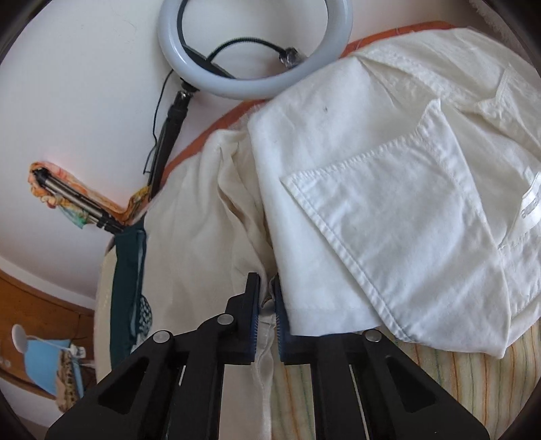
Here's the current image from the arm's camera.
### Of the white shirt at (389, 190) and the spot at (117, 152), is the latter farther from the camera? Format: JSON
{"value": true}

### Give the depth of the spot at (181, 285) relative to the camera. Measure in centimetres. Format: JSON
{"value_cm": 17}

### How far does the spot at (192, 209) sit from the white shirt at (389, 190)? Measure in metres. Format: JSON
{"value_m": 0.18}

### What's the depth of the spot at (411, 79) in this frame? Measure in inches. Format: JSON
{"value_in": 3}

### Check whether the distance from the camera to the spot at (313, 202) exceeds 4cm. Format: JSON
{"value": true}

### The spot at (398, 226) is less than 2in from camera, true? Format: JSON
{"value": false}

